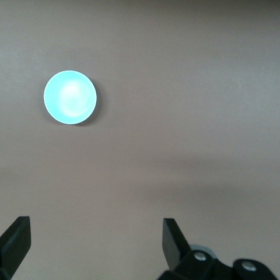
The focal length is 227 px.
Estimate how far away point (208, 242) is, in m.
0.603
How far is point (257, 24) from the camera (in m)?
0.526
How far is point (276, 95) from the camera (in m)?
0.549
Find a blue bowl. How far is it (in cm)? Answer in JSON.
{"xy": [70, 97], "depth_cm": 54.4}
